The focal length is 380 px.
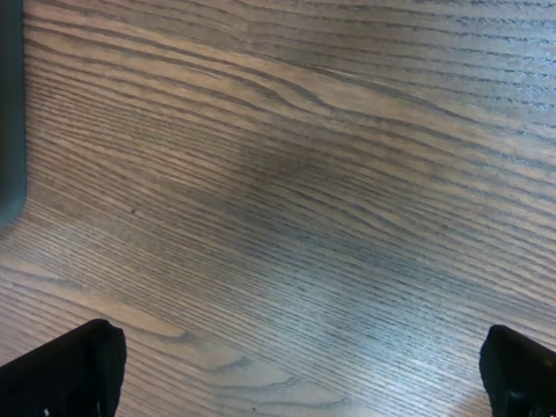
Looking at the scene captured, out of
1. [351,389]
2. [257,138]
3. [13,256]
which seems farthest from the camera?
[13,256]

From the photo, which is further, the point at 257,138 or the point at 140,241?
the point at 140,241

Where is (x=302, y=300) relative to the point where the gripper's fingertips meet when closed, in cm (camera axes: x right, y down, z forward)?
(0.9, 1.5, 10.4)

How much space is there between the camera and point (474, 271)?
16.5cm

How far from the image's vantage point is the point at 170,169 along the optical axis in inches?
8.07

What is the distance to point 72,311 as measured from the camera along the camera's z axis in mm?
263

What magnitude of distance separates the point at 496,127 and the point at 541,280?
7.0cm

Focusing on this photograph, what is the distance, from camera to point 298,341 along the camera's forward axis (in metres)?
0.207

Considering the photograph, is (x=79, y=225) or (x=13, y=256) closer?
(x=79, y=225)

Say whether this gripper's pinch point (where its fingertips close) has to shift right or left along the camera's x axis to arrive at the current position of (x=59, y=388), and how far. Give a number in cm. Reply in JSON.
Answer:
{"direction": "left", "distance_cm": 4.8}

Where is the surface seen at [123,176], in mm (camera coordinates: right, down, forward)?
(-87, -18, 217)

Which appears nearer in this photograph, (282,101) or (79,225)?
(282,101)

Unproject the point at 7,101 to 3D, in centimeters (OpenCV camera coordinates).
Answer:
(-15.0, -6.0, 21.6)

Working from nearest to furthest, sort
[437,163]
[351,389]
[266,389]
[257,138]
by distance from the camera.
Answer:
[437,163]
[257,138]
[351,389]
[266,389]

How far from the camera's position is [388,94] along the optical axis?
15.8 centimetres

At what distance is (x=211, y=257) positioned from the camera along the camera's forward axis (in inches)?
8.34

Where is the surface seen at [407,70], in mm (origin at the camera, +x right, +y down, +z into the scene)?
(54, -58, 153)

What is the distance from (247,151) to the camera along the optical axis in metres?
0.187

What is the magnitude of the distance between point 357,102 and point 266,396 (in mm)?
177

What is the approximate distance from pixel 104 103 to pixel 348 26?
0.135 m

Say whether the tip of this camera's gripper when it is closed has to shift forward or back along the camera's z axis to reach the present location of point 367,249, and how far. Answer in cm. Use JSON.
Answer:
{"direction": "forward", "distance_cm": 8.5}

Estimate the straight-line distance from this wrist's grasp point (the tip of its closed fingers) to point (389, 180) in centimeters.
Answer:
9.8

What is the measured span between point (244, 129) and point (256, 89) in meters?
0.019

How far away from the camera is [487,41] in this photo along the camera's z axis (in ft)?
0.462

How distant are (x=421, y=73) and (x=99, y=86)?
16.5cm

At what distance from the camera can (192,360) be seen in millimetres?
238
